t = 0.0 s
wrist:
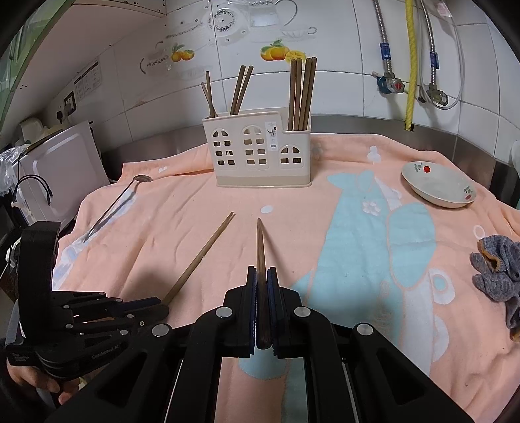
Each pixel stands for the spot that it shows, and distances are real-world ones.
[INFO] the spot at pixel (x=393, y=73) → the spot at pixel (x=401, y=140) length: 6.5 inches
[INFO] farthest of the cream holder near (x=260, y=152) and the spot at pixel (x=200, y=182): the spot at pixel (x=200, y=182)
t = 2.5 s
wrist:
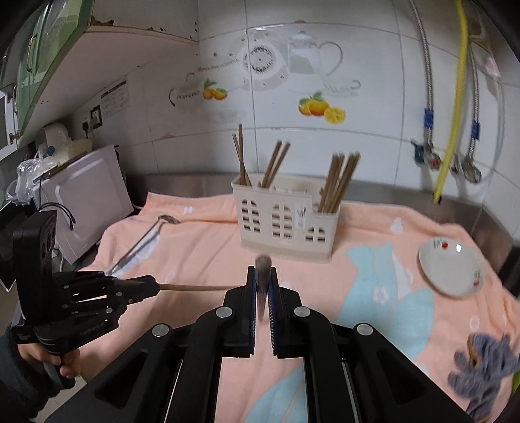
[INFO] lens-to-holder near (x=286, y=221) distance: 13.9 inches
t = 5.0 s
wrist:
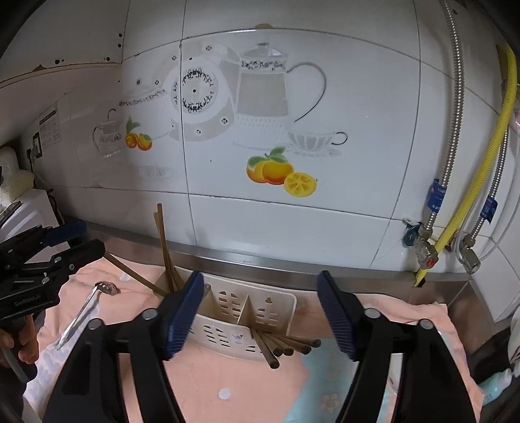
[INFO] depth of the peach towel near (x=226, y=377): 9.8 inches
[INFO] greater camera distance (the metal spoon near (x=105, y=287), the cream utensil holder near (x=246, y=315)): the metal spoon
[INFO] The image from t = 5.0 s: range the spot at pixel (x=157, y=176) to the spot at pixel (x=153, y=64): 7.5 inches
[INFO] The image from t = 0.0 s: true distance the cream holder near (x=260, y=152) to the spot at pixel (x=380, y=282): 11.0 inches
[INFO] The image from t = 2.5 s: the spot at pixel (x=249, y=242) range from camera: 16.5 inches
